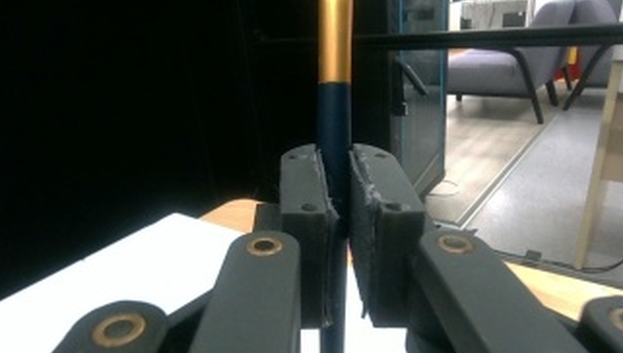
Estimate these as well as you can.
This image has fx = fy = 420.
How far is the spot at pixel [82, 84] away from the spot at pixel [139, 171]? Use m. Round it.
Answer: 0.3
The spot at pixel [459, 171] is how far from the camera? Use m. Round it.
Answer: 2.4
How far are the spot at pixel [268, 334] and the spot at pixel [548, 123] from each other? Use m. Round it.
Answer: 3.4
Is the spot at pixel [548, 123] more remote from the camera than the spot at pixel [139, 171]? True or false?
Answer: true
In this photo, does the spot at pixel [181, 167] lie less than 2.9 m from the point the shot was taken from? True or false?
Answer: true
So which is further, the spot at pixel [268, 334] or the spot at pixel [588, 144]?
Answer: spot at pixel [588, 144]
